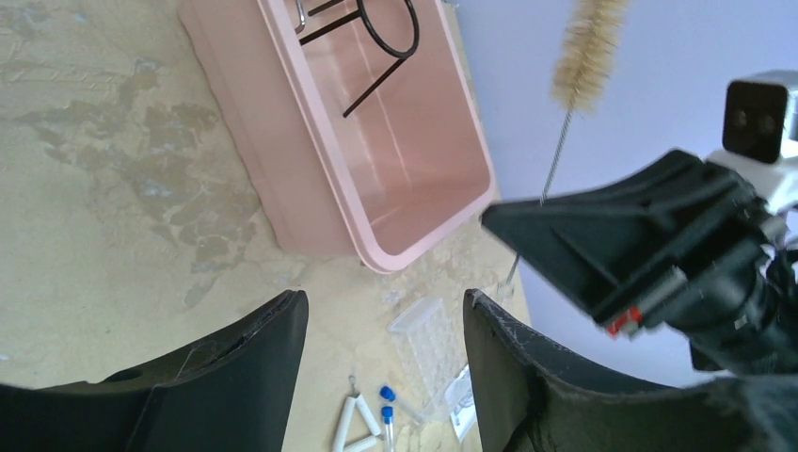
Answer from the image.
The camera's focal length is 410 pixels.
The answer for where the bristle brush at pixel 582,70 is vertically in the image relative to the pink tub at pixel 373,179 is up.
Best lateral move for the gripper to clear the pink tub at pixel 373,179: right.
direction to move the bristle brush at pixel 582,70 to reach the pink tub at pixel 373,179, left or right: left
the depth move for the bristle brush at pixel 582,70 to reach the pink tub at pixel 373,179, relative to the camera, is farther
